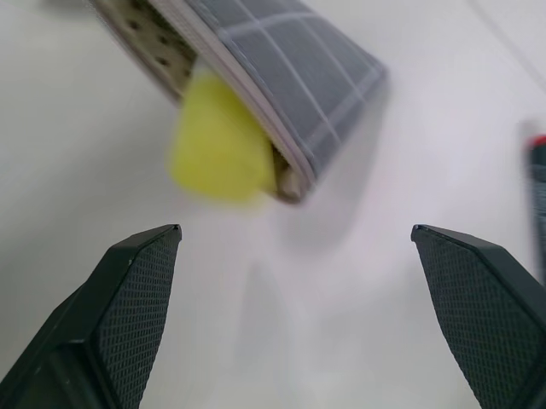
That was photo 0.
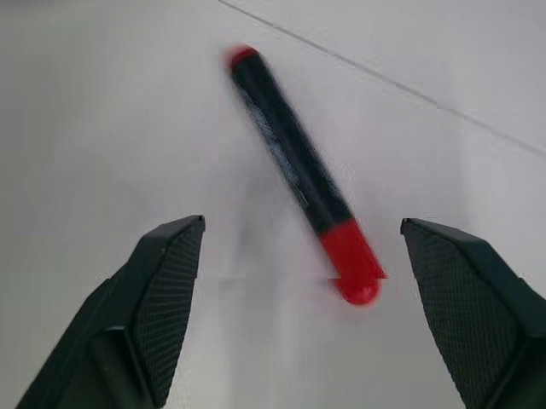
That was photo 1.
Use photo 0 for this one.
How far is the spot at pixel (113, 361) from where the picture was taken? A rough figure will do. 0.06 m
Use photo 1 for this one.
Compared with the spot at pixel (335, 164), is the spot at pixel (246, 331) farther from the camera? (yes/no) no
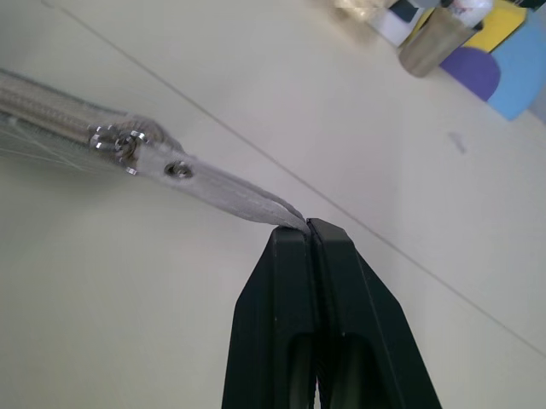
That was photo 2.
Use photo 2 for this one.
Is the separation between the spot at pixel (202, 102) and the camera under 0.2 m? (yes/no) no
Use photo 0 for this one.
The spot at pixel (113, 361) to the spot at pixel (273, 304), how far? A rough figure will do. 0.10 m
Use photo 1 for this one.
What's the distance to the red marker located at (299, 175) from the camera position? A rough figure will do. 0.15 m
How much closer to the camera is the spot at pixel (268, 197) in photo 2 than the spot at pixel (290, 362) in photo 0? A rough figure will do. 0.06 m
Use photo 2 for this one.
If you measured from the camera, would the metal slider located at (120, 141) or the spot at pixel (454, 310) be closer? the metal slider located at (120, 141)
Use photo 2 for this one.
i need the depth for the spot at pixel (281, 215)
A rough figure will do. 0.09 m
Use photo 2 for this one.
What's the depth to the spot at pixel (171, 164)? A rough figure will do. 0.08 m
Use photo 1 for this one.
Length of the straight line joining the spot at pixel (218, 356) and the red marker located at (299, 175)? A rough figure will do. 0.08 m
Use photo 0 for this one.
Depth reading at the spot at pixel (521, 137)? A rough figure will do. 0.21 m
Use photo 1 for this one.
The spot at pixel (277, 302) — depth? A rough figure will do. 0.14 m
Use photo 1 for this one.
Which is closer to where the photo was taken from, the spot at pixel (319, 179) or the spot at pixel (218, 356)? the spot at pixel (218, 356)
